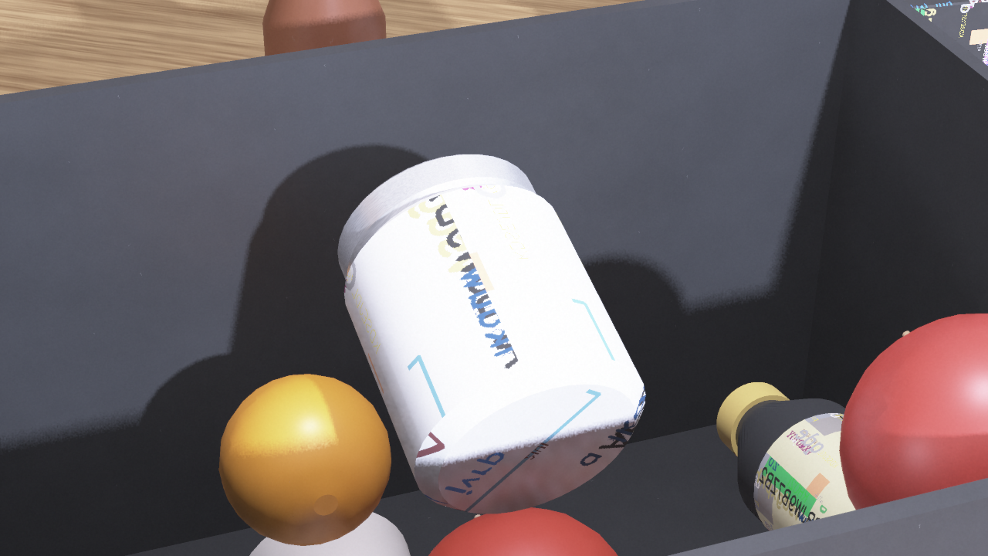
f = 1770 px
[request] Tell me how far into the scene the jar at (485,336) sits, measured from the camera.
[reply] 55.1 cm
[request] depth check: pixel (559,520) vs pixel (26,78), which is farther
[reply] Pixel (26,78)
[request] How far back from the lens is pixel (537,147)?
[reply] 70.3 cm
[request] Depth reading at pixel (618,392)?
[reply] 56.1 cm
[request] Of pixel (74,490) and pixel (817,483), which has the smaller depth?
[reply] Pixel (817,483)
